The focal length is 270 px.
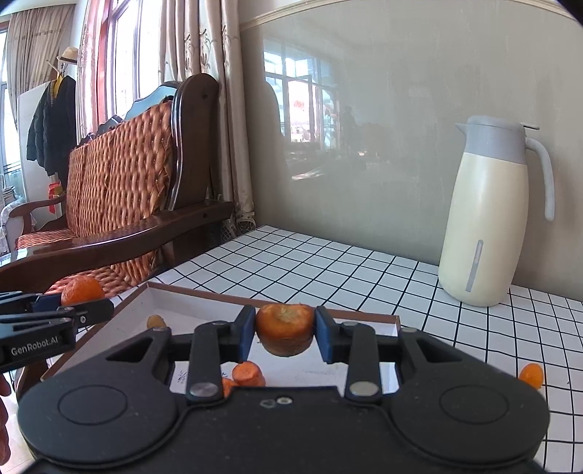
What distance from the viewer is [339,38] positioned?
1.440ft

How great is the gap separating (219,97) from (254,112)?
0.10m

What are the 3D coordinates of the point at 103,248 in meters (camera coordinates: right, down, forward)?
(-0.331, 0.002, 0.418)

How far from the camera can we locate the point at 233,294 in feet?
1.34

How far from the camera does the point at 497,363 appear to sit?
0.747 feet

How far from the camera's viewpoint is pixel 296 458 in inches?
1.48

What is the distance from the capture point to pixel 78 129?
1.43 meters

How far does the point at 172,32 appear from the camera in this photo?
57.9 cm

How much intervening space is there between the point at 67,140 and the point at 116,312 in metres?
2.09

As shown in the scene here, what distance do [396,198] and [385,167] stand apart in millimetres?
65

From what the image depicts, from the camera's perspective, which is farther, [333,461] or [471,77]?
[471,77]

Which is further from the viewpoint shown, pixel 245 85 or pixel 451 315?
pixel 245 85

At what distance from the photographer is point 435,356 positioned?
72mm

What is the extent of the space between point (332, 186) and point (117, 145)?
775mm

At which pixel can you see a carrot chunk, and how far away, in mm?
[285,330], 121 mm

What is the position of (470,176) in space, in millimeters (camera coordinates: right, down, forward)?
(252, -97, 300)

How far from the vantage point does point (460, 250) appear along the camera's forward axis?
13.02 inches

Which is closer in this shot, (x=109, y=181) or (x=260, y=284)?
(x=260, y=284)
